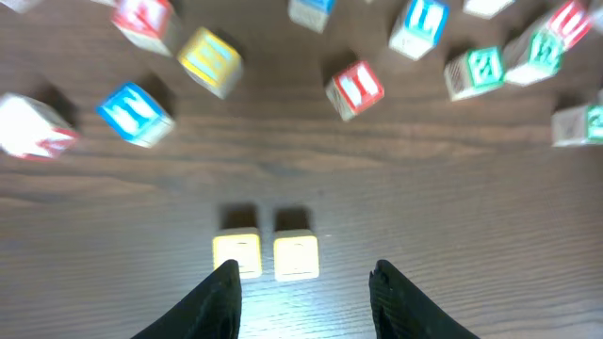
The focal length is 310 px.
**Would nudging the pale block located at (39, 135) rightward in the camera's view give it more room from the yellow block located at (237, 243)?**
no

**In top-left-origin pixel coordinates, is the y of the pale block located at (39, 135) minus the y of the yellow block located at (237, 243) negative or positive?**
negative

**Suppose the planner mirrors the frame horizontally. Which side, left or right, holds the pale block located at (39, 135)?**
right

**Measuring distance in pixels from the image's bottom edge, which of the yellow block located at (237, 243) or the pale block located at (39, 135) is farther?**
the pale block

